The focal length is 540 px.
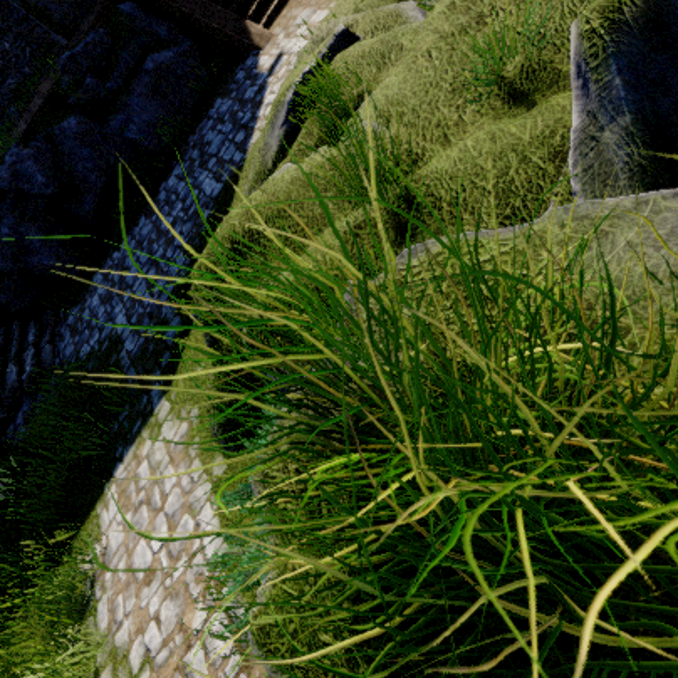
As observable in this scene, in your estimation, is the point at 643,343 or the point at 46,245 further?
the point at 46,245

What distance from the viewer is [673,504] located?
0.67 metres

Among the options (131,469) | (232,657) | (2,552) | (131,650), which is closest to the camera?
(232,657)

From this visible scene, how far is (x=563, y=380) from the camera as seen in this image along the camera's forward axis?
108cm

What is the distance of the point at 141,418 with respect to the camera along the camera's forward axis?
7.36 metres

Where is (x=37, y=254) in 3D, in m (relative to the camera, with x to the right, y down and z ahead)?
(-6.36, -1.80, 12.02)

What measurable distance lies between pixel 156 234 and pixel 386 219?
7.08 m

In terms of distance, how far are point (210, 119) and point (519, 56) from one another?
7.86 metres

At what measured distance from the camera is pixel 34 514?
25.9 feet

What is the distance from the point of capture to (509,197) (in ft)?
11.7

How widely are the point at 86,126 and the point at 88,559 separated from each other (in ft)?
28.9

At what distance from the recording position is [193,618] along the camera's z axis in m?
4.58

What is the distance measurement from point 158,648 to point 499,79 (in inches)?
219

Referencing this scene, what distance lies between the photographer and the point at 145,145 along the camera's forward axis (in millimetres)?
11335

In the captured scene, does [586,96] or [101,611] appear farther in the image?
[101,611]

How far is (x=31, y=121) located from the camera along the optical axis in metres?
12.4

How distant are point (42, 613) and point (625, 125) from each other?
8.20m

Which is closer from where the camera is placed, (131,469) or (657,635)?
(657,635)

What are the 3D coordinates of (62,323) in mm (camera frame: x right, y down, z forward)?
(-5771, -331, 11850)

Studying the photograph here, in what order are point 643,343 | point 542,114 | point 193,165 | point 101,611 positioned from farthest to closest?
point 193,165, point 101,611, point 542,114, point 643,343

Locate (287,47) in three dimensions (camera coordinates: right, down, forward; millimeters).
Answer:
(-851, -5088, 9569)

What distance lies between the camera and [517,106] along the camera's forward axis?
13.1 ft

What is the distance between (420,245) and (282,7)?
1068cm
